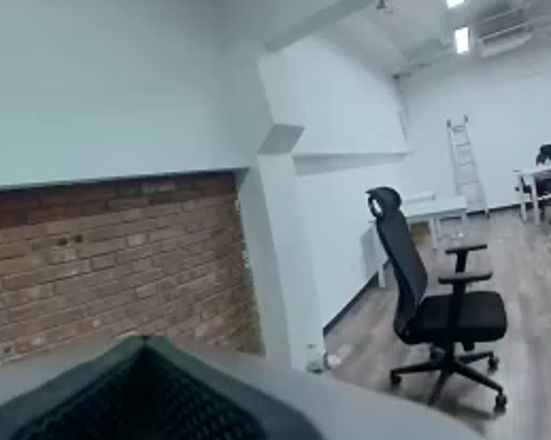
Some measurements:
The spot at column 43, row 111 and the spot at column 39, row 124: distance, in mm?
It's about 57 mm.
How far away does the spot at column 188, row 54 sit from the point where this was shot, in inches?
Roughly 64.2 in.
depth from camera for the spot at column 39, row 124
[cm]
Depth: 90.1 cm.
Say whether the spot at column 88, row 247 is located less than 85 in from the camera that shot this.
Yes
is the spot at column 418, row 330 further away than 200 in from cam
No
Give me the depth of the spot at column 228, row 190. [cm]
Its depth is about 198.8 cm.
